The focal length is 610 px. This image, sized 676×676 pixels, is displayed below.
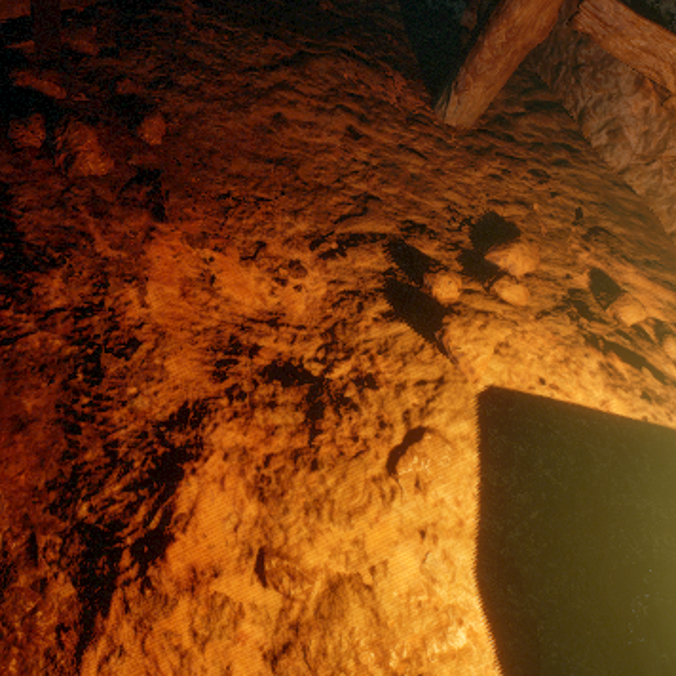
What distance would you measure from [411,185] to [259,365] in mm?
1704

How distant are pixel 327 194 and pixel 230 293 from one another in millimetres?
963

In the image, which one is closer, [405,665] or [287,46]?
[405,665]

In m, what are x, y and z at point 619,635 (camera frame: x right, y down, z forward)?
(1.01, 1.07, 2.60)

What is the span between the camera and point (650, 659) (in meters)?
2.48

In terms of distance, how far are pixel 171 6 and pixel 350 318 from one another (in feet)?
7.65

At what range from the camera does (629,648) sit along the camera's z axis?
2563 mm

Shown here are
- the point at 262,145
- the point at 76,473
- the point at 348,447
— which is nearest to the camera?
the point at 76,473

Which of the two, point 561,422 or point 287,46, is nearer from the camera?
point 561,422

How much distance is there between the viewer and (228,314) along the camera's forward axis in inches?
111

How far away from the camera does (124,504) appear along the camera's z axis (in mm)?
2210

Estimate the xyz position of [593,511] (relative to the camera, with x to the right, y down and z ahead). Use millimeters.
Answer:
(1044, 704, 2875)

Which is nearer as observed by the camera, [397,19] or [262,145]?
[262,145]

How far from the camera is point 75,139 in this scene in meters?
2.65

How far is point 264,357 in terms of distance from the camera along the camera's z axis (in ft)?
8.96

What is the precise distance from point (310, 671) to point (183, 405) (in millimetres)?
1008

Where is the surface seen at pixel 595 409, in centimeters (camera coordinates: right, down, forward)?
(115, 30, 307)

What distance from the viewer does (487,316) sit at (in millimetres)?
3137

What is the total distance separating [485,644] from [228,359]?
4.53ft

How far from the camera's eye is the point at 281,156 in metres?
3.46

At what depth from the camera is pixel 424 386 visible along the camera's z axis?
2.78 meters

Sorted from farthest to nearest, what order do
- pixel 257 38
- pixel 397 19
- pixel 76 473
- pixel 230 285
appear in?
pixel 397 19
pixel 257 38
pixel 230 285
pixel 76 473

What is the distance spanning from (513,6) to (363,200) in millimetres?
1442
